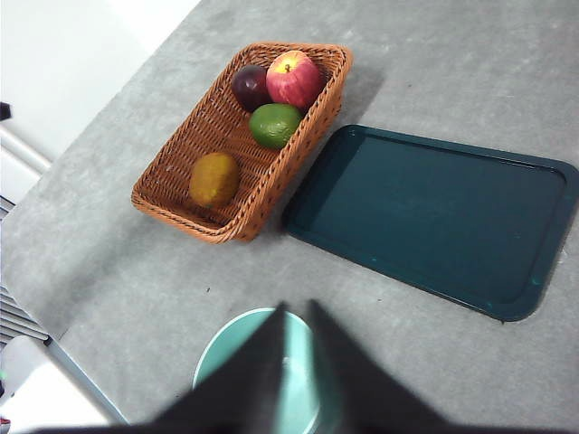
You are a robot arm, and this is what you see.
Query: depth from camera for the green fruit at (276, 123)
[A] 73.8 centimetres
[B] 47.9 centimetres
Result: B
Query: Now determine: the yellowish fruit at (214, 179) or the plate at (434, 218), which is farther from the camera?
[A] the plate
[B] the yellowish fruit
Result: B
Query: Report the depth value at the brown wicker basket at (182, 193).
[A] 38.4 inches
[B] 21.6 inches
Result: B
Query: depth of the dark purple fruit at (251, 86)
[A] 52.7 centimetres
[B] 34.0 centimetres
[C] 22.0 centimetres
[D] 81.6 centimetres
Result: A
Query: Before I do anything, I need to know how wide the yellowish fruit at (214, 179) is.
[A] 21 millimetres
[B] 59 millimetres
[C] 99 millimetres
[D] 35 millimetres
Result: B
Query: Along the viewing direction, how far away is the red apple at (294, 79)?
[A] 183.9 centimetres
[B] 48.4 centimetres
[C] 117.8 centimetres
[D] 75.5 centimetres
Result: B
